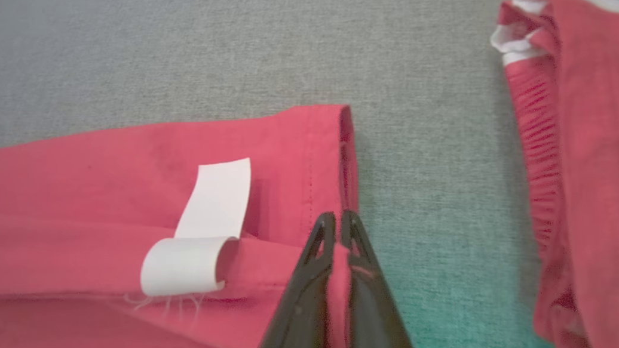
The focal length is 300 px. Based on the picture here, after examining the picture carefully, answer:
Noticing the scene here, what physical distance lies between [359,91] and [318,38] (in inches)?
1.73

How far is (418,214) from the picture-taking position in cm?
12.3

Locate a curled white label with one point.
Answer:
(190, 262)

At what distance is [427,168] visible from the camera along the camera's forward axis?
0.129 m

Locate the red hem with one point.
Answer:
(338, 268)

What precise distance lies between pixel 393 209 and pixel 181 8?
0.193 metres

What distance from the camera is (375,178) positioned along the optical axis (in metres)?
0.132

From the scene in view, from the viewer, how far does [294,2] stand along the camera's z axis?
187 mm

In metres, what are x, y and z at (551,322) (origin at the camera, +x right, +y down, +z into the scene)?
(0.076, 0.047, 0.082)

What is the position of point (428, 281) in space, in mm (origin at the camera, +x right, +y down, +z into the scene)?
(49, 44, 114)

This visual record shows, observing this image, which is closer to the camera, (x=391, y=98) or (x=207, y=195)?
(x=207, y=195)

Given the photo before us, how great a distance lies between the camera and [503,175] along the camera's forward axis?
120 mm

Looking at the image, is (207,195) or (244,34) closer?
(207,195)

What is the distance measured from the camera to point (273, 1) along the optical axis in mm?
191

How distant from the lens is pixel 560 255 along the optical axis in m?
0.082

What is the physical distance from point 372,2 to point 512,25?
80 mm

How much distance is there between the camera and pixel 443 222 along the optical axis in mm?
120

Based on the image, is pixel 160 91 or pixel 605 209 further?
pixel 160 91

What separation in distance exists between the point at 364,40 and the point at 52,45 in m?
0.229
